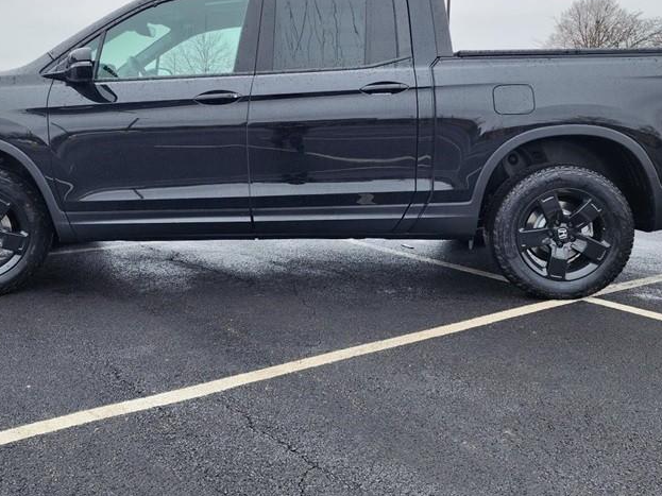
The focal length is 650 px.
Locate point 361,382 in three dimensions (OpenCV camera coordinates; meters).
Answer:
(0.13, 0.58, 2.88)

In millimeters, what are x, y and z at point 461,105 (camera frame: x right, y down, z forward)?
(773, -850, 3848)

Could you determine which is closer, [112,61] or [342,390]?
[342,390]

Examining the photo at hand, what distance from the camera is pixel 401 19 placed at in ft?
12.9

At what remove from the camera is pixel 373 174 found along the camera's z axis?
3.91 meters

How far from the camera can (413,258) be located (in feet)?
17.3

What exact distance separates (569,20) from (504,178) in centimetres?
5165

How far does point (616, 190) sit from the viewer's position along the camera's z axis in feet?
13.0

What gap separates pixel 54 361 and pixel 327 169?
6.02 ft

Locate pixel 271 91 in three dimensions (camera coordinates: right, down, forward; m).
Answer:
(-0.36, -0.94, 3.82)

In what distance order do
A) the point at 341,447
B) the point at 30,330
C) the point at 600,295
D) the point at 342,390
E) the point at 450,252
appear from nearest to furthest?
the point at 341,447 → the point at 342,390 → the point at 30,330 → the point at 600,295 → the point at 450,252

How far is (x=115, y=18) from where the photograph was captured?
152 inches

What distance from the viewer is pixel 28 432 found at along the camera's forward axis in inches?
95.0

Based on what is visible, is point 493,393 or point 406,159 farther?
point 406,159

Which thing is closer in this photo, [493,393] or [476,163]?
[493,393]

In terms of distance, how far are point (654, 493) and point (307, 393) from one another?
1.28 metres

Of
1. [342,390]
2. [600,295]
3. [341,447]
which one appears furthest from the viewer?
[600,295]

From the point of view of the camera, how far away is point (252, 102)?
150 inches

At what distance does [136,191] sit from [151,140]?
327 millimetres

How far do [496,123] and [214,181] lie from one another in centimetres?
172

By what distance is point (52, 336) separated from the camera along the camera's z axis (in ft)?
11.1

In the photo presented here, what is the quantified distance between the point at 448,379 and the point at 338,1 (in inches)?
94.1

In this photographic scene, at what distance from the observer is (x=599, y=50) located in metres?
3.91
